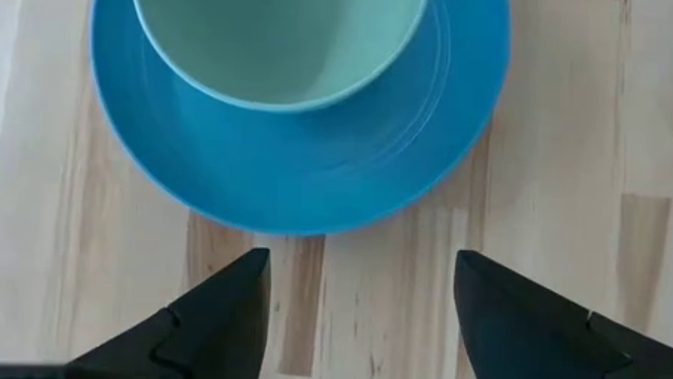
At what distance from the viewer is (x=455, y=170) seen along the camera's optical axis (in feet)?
1.003

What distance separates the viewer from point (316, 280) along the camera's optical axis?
0.302 meters

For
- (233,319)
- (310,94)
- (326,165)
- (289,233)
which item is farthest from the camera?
(326,165)

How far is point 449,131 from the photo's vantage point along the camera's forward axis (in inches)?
11.14

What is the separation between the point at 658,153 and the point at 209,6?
289mm

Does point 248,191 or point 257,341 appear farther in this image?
point 248,191

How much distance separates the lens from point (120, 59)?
0.291m

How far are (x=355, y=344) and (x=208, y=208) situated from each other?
4.84 inches

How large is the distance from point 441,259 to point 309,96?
136 mm

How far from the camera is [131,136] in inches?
11.09

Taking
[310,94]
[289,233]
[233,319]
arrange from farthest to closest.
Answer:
[289,233] > [310,94] > [233,319]

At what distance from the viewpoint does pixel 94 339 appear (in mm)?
302

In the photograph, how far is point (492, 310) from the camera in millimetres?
87

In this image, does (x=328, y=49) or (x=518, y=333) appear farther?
(x=328, y=49)

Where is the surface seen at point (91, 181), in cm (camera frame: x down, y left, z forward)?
(-0.5, 16.1, 31.1)

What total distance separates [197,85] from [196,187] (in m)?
0.075

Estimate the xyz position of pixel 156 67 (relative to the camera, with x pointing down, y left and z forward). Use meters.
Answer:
(-0.078, 0.114, 0.302)

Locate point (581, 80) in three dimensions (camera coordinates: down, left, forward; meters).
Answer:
(-0.070, -0.157, 0.309)

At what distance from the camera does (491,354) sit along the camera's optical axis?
8.7 cm

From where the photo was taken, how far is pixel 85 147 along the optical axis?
313 millimetres

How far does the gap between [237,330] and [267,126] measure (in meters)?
0.238

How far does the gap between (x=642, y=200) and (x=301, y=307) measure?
0.736 feet

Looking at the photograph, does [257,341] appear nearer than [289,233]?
Yes
